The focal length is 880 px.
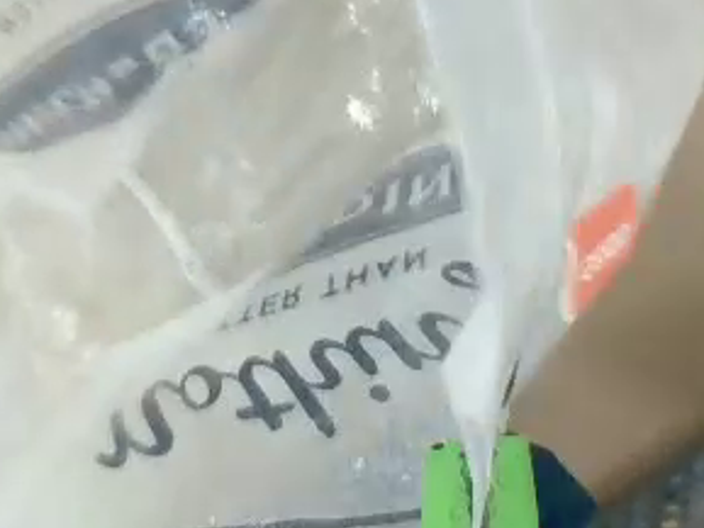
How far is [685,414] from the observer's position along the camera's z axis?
389 mm

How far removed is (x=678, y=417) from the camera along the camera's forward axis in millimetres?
390

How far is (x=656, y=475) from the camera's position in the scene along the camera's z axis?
401 millimetres

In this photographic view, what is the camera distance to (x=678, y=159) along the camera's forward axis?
0.356m

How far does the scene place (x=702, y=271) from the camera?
0.367 meters
